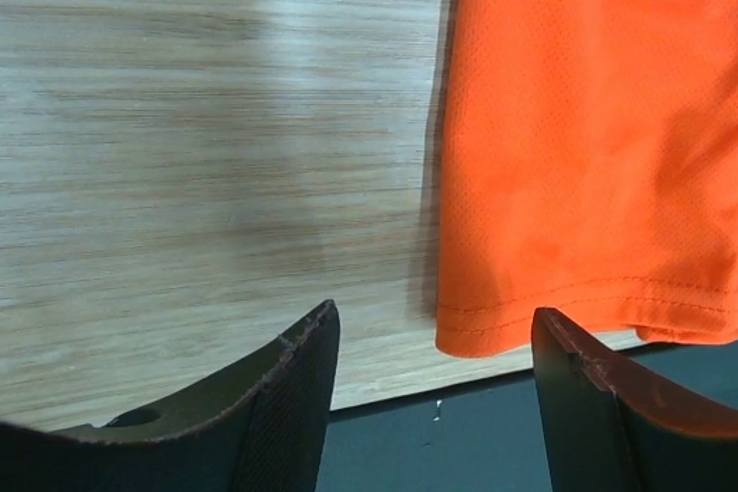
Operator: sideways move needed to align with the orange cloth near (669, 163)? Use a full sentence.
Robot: Laterally, the orange cloth near (669, 163) lies away from the gripper tips by 7.6 centimetres to the right.
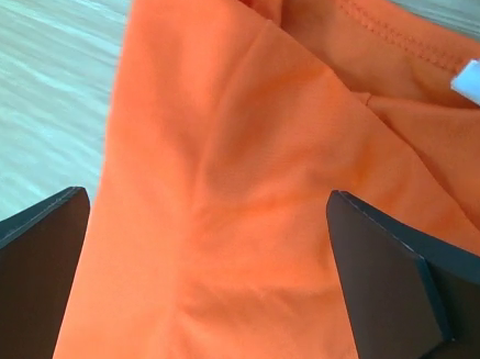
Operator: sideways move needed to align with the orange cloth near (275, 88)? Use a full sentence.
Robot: Laterally, the orange cloth near (275, 88) lies away from the gripper tips by 2.8 centimetres to the right.
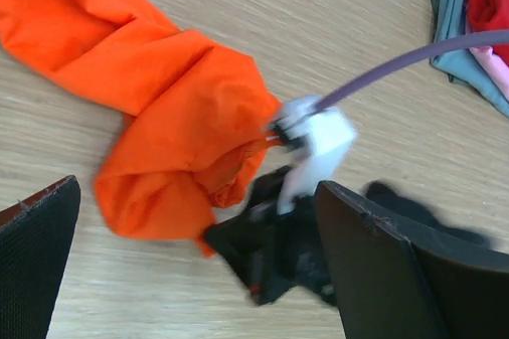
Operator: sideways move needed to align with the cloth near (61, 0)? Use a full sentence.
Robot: Laterally, the cloth near (61, 0) lies away from the gripper tips by 11.5 centimetres to the left.
